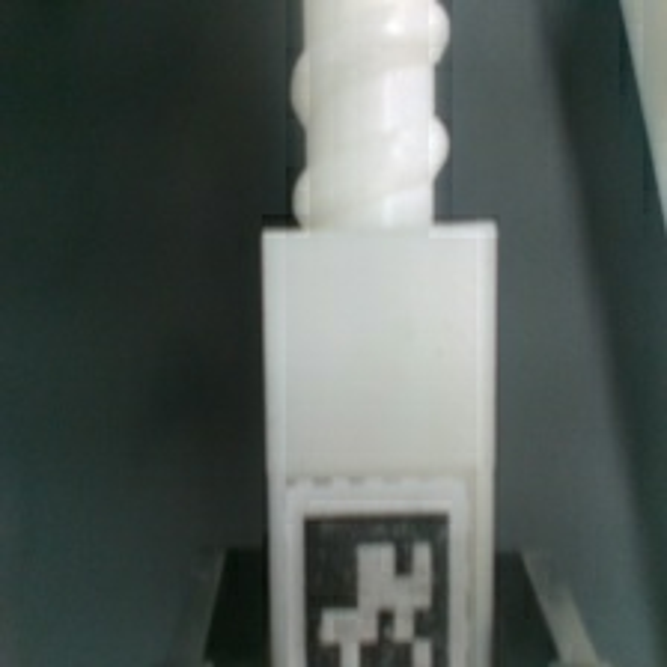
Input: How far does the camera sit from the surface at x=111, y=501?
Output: I'd estimate 11.2 cm.
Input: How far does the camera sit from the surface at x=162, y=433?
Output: I'd estimate 11.2 cm.
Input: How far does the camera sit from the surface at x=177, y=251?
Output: I'd estimate 10.9 cm.
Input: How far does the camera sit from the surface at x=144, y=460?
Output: I'd estimate 11.2 cm.
